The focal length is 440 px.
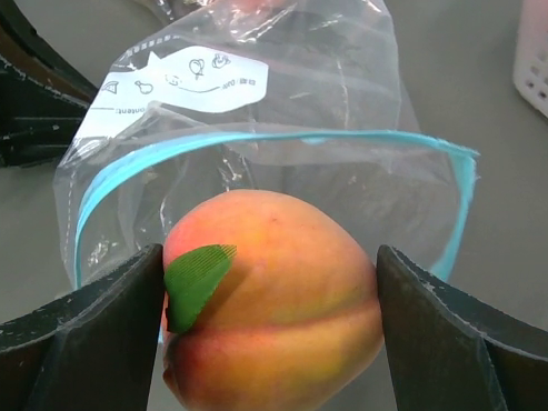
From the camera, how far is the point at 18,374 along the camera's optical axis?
0.063m

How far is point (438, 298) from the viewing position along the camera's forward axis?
9.7cm

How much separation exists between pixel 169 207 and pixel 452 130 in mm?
183

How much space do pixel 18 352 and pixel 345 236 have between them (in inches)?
3.76

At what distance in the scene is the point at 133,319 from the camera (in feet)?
0.361

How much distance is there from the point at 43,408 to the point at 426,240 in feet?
0.528

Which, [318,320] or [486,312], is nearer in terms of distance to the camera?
[486,312]

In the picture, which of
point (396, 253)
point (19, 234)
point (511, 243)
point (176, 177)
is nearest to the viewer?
point (396, 253)

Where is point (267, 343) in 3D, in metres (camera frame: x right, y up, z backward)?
(-0.002, -0.036, -0.113)

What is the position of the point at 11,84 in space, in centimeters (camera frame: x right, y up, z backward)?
(-13.0, 6.0, -21.7)

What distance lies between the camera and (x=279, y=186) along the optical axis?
205mm

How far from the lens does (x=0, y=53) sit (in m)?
0.201

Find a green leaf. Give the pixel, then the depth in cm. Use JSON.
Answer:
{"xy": [195, 284], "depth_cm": 11.2}

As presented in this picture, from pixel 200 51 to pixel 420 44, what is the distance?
7.37 inches

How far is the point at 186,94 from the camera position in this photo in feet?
0.598

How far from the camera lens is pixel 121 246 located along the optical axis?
7.97 inches

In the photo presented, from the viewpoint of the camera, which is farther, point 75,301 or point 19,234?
point 19,234

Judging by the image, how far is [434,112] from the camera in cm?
28.0
